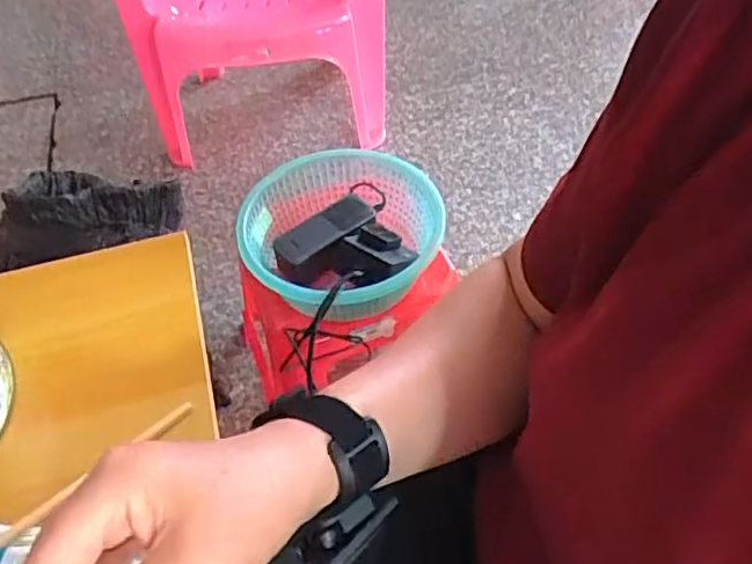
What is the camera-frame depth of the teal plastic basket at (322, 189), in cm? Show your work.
Edges: (234, 228), (447, 228)
Real size across the line of sight ≈ 26.4 cm
Apparent size = 447 - 234 = 213 px
Focal length ≈ 670 px
Depth = focal length · real size / apparent size = 670 · 26.4 / 213 = 83.0 cm
